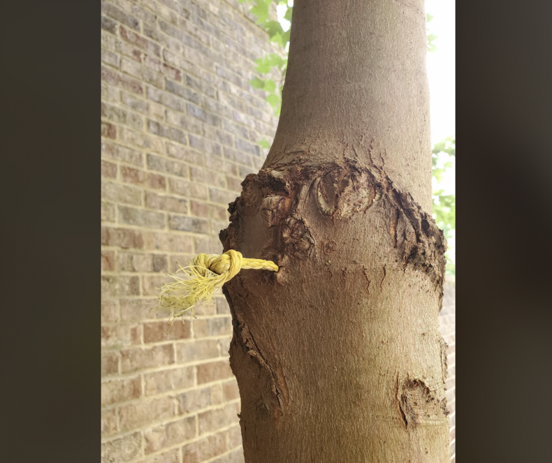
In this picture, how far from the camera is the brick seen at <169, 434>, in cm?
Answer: I'd say 203.2 cm.
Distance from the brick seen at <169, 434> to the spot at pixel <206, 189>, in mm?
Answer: Straight line: 744 mm.
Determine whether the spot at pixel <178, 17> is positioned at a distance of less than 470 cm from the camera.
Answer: Yes.
